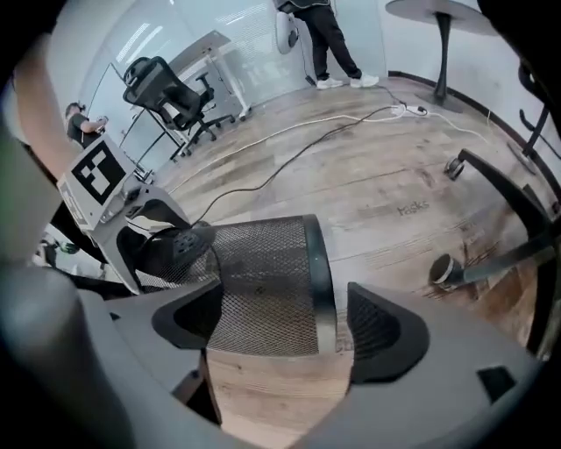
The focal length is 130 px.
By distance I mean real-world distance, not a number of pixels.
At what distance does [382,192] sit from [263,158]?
19.00 inches

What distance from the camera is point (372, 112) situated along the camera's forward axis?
1.640 feet

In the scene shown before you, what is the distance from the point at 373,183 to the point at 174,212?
18.33 inches

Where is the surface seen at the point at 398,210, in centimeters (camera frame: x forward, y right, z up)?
(26.3, 28.3, 2.7)

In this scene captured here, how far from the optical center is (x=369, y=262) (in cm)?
23.9

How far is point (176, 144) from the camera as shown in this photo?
1.324m

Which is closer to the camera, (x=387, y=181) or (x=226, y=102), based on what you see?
(x=387, y=181)

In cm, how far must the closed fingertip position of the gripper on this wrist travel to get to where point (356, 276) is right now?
21.1

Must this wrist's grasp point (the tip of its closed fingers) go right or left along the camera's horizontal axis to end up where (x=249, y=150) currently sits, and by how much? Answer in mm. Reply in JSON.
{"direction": "left", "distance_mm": 167}

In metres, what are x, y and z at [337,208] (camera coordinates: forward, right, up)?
(0.325, 0.141, 0.033)

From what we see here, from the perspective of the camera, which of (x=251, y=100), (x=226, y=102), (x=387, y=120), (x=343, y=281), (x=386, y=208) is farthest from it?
(x=251, y=100)

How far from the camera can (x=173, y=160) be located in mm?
1302

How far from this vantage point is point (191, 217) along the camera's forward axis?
54.0cm

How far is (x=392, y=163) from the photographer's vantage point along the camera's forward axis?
0.328 metres

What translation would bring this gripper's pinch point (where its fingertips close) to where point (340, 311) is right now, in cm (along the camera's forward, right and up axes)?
(10.8, 12.0, -12.1)

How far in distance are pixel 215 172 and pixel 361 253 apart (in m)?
0.761

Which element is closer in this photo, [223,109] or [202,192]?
[202,192]

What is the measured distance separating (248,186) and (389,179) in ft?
1.550

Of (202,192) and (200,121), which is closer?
(202,192)

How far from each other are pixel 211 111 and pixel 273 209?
1560 mm

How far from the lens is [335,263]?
26.4 centimetres

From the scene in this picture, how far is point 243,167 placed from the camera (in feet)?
1.903

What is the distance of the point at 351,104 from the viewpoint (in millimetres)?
606

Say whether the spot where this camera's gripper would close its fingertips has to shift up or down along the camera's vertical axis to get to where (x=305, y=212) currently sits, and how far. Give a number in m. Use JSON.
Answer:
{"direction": "up", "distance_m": 0.075}

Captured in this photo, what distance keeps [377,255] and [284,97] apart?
5.384 feet

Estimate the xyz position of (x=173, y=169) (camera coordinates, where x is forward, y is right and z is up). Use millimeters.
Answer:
(1154, -1165, 555)

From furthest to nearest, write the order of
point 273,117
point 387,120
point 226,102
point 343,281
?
1. point 226,102
2. point 273,117
3. point 387,120
4. point 343,281
